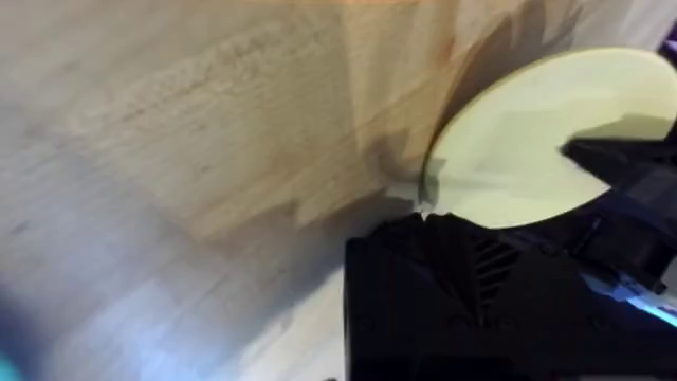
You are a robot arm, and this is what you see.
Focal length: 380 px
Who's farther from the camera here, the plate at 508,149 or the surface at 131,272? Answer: the plate at 508,149
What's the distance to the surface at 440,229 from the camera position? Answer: ~175mm
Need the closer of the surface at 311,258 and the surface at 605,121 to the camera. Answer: the surface at 311,258
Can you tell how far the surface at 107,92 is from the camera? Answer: ~62mm
